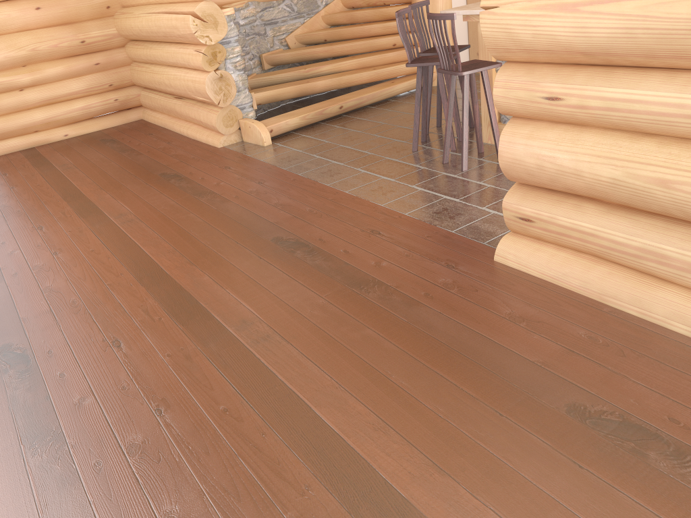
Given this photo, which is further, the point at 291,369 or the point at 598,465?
the point at 291,369

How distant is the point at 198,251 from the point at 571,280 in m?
2.70

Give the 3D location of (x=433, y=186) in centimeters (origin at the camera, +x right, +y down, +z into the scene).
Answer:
(75, -62, 508)

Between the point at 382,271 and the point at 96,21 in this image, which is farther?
the point at 96,21

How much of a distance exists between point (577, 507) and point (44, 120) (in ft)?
29.6

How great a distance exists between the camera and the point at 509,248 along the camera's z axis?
370cm

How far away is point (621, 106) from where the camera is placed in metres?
2.79

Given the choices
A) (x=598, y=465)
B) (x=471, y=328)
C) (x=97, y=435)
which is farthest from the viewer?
(x=471, y=328)

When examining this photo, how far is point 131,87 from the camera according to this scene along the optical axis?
9458 mm

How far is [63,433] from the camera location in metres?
2.87

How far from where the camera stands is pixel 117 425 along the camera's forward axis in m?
2.86

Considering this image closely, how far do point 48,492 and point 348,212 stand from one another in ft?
9.77

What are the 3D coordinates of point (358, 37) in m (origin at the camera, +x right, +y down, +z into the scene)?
(0.19, -3.22, 8.68)

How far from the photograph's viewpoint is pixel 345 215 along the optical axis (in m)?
4.79

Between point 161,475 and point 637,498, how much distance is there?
6.07 feet

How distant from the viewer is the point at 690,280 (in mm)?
2830

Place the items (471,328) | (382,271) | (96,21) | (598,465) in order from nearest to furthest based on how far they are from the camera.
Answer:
(598,465)
(471,328)
(382,271)
(96,21)

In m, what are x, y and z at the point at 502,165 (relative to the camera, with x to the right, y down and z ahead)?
(0.92, -0.55, 3.53)

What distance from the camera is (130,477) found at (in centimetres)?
254

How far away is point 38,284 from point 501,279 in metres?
3.32

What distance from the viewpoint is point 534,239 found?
3.63 m

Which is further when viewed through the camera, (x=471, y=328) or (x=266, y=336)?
(x=266, y=336)

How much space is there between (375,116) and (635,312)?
5.09 metres
